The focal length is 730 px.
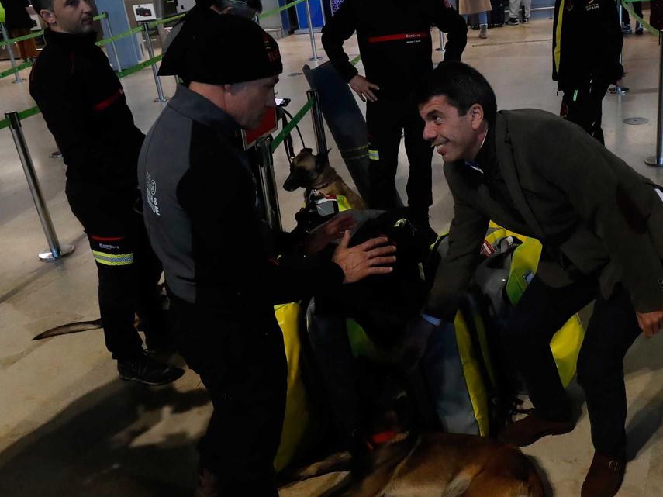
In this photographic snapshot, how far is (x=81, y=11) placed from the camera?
3.47 m

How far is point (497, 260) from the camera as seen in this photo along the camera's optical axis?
331 cm

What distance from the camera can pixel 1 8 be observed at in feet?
44.3

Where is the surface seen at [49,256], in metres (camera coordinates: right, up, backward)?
(-2.01, -0.05, -5.59)

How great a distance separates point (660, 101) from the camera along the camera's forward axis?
5.44 m

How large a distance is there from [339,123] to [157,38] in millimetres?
11235

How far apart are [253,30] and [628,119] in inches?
231

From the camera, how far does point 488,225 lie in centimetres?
268

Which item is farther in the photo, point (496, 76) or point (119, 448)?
point (496, 76)

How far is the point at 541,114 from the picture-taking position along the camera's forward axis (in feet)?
7.79

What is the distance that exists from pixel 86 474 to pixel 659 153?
4.70 m

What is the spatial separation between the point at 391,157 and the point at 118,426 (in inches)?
89.5

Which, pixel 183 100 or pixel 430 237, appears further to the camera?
pixel 430 237

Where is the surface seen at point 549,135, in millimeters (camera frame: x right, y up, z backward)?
(720, 373, -2318)

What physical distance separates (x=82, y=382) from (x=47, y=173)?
436 centimetres

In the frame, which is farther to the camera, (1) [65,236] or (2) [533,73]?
(2) [533,73]

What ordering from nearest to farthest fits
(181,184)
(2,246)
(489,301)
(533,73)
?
(181,184) → (489,301) → (2,246) → (533,73)

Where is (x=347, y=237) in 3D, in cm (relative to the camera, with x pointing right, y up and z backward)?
(7, 4, -279)

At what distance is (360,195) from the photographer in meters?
5.01

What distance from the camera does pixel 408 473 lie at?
2.74 metres

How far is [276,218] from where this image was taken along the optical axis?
4.36 meters

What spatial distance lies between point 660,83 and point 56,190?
547cm

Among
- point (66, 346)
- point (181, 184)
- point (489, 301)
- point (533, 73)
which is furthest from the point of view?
point (533, 73)
